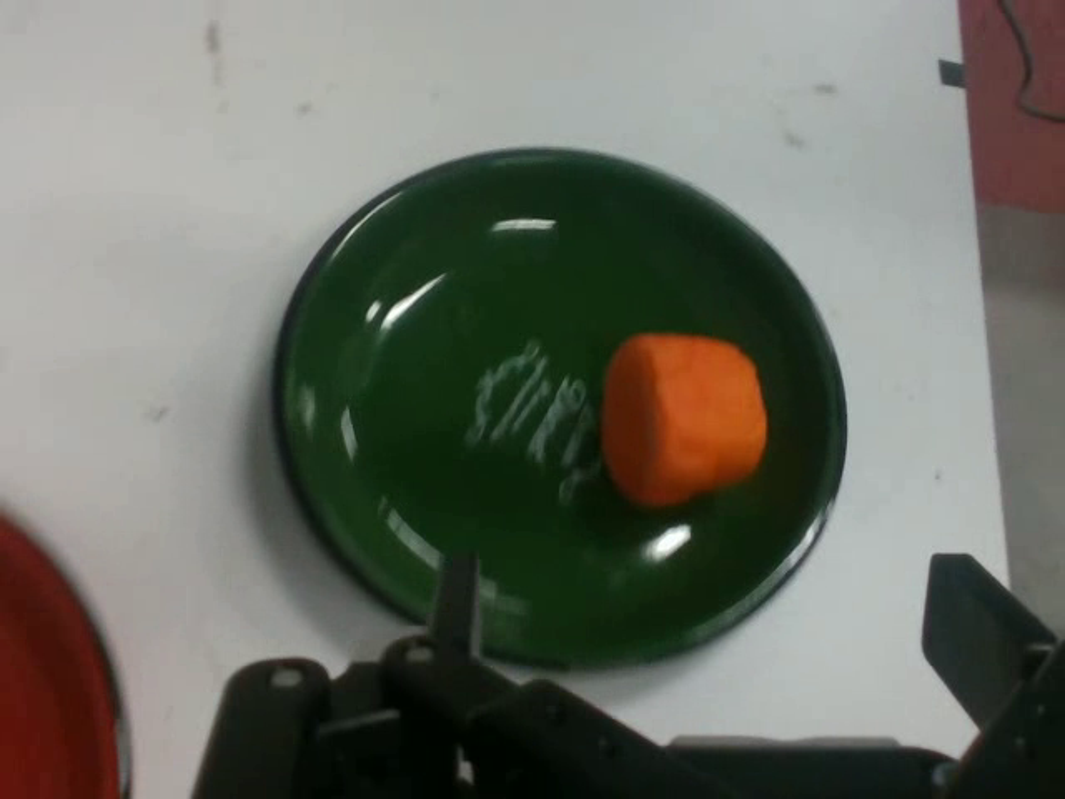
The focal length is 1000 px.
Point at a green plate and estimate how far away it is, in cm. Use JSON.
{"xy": [416, 285], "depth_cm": 42.4}
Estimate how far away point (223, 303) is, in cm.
42.1
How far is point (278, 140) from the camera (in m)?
0.462
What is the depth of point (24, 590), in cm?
33.6
